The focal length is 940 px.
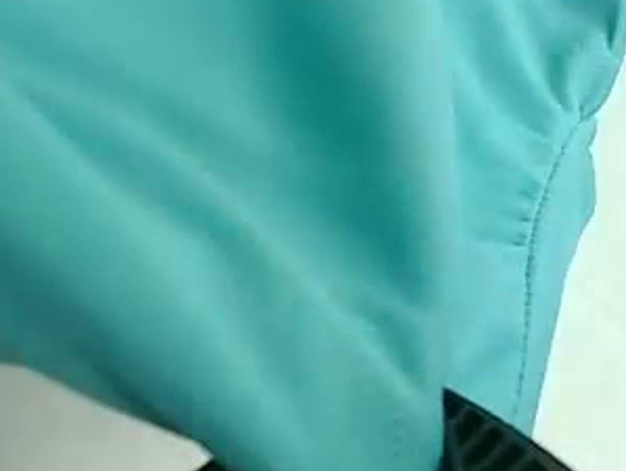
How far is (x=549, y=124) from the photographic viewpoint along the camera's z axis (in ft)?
0.787

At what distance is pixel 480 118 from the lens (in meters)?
0.233

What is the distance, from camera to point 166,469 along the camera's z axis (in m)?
0.277

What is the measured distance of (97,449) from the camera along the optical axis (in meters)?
0.277

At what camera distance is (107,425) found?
0.907ft

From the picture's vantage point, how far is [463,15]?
240 mm

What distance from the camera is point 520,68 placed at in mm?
241

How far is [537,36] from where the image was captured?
24.7cm

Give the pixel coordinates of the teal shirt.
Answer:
(176, 126)
